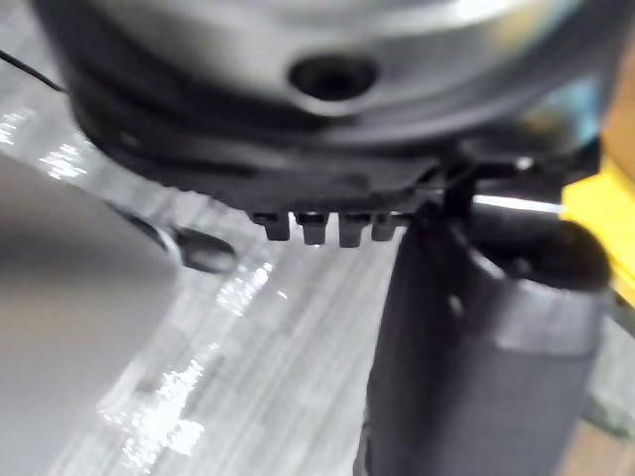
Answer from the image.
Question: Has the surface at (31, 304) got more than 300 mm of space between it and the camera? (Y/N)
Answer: N.

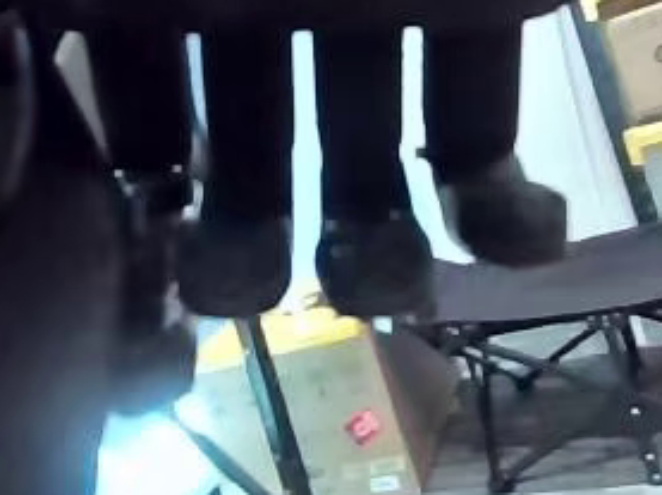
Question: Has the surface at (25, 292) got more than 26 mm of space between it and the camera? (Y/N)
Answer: Y.

